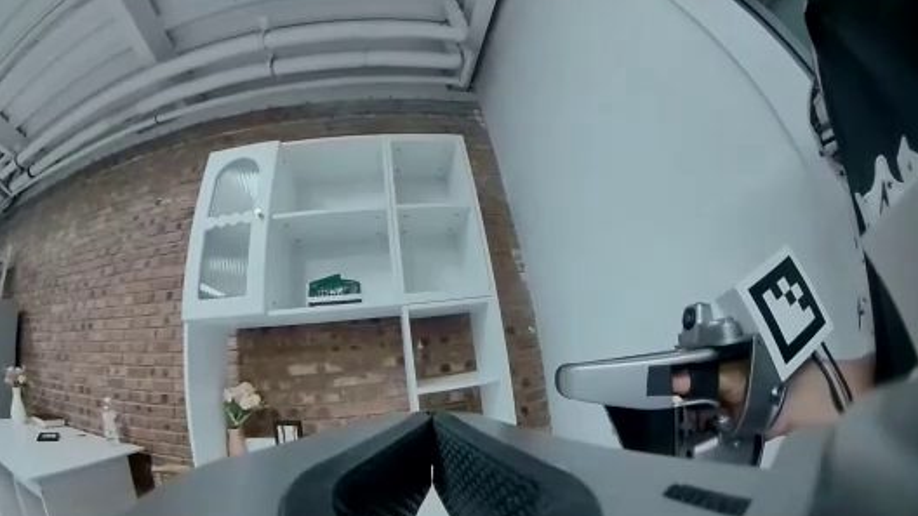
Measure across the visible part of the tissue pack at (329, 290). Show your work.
Real size ≈ 15.7 cm
Edges: (308, 290), (360, 290)
Size in the image = 360 - 308 = 52 px
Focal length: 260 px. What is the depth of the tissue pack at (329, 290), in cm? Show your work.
Distance from the camera = focal length * real size / size in the image = 260 * 15.7 / 52 = 78.5 cm
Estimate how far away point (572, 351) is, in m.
0.904
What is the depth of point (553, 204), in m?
0.940
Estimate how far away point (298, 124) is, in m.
1.230
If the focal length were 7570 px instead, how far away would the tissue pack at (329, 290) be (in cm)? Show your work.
Distance from the camera = focal length * real size / size in the image = 7570 * 15.7 / 52 = 2285.6 cm
